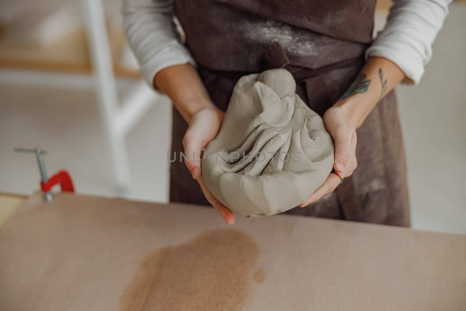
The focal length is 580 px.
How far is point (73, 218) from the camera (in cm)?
96.2
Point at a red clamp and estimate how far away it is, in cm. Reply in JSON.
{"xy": [58, 180], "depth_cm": 102.3}
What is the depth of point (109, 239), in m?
0.92
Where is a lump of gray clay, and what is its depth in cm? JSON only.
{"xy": [267, 149], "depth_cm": 82.8}
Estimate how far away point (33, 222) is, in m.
0.95
